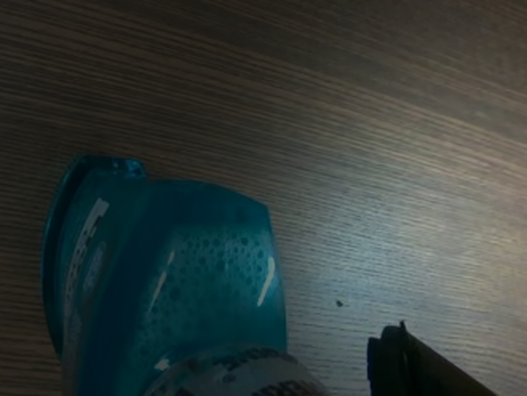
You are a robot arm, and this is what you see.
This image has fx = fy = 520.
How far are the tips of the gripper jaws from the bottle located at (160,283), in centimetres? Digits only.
1.5

